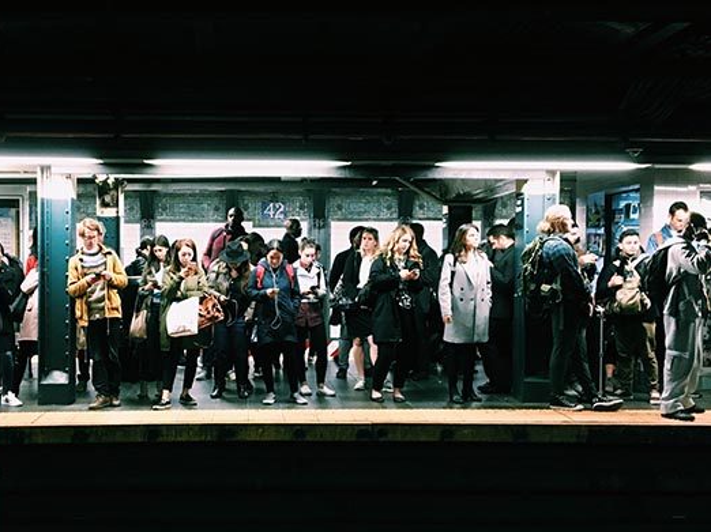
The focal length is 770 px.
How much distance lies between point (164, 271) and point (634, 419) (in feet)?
15.7

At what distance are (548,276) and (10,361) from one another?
557 cm

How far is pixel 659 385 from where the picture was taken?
28.2 feet

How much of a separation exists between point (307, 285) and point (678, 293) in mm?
3868

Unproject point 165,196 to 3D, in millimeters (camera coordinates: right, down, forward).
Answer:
(-3321, -1214, 13491)

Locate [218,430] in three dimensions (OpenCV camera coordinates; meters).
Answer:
(-1.18, 1.42, 6.62)

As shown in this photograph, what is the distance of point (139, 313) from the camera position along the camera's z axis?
8270 millimetres

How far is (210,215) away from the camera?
1359cm

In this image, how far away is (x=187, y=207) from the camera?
534 inches

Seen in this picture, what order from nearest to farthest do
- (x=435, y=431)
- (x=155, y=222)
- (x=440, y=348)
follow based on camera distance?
(x=435, y=431) → (x=440, y=348) → (x=155, y=222)

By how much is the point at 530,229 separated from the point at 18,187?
713 cm

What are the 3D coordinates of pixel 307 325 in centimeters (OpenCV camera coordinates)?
(-55, 68, 866)

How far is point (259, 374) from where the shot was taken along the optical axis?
997cm

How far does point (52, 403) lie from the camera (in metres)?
7.96

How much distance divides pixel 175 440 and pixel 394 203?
788 cm

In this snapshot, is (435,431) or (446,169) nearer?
(435,431)

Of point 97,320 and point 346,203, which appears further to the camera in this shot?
point 346,203

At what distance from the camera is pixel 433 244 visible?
14.0 meters

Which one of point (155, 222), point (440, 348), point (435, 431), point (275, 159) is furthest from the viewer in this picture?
point (155, 222)

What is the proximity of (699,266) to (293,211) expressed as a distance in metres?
7.86

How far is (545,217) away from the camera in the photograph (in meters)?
7.65

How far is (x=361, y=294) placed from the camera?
800cm

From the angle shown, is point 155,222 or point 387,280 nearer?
point 387,280
